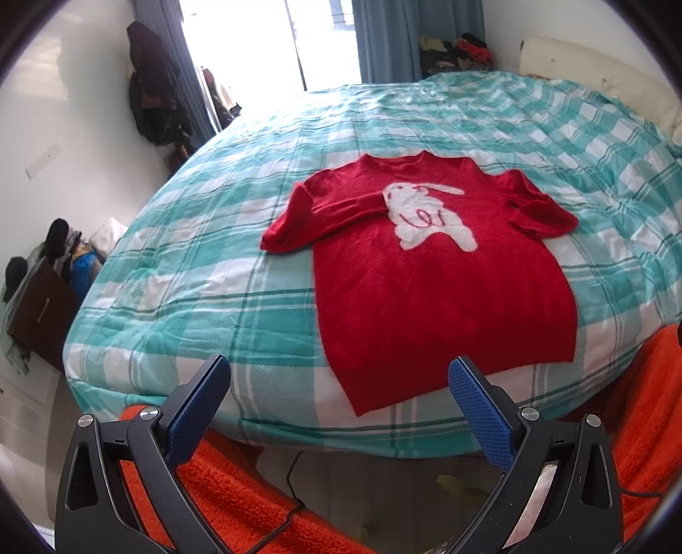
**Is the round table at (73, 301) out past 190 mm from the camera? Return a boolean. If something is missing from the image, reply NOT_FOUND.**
NOT_FOUND

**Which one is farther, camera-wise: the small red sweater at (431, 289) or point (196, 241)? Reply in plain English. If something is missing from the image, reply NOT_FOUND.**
In this photo, of the small red sweater at (431, 289) and point (196, 241), the more distant one is point (196, 241).

